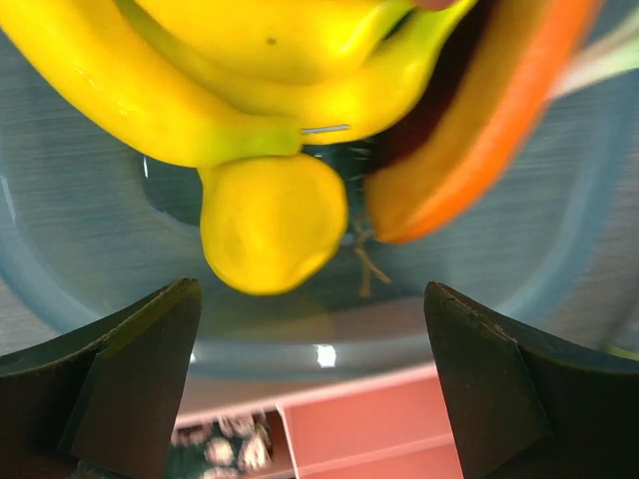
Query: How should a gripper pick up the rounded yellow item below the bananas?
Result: Grip its sides gently and lift straight up.
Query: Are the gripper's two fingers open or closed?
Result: The fingers are open, with a wide gap between them.
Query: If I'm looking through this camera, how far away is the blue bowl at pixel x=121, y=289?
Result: about 9.2in
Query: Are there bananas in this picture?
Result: Yes, there are bananas near the top.
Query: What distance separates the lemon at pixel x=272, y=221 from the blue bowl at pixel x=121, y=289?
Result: about 5.1in
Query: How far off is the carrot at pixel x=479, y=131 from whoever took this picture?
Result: about 6.0in
